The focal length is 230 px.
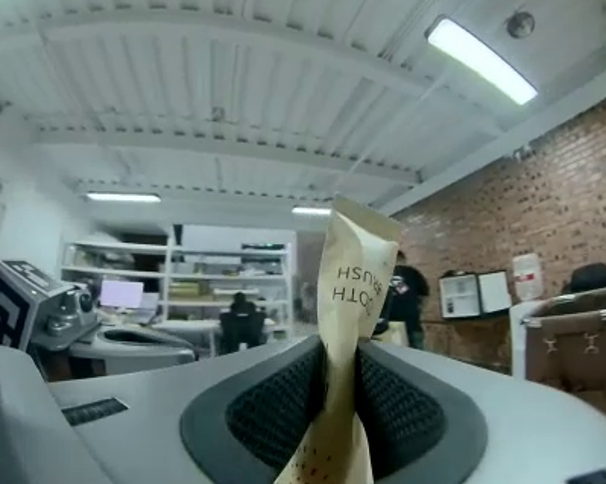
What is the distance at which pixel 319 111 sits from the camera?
293.1 cm

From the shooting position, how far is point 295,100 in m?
2.748

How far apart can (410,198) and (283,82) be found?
150.04 inches

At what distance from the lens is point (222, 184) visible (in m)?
5.290

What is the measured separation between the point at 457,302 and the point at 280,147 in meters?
3.892

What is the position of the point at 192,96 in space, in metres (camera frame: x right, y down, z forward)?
(-1.554, -1.931, 2.610)

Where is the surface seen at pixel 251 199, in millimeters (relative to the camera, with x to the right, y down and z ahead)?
(-1379, -1110, 5939)

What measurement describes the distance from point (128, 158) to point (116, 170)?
2.583ft

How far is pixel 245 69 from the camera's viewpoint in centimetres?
222.0

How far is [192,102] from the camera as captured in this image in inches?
106.92

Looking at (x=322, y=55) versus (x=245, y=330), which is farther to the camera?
(x=245, y=330)

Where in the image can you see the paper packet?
[336, 442]

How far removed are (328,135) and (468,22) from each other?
2.537 meters

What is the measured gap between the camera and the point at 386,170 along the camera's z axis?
443.5 centimetres

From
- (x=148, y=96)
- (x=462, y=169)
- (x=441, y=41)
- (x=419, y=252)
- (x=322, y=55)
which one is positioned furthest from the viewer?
(x=419, y=252)

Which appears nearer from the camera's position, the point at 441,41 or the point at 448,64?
the point at 441,41

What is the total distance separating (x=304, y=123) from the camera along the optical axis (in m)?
3.220

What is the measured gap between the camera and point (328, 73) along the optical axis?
7.451ft
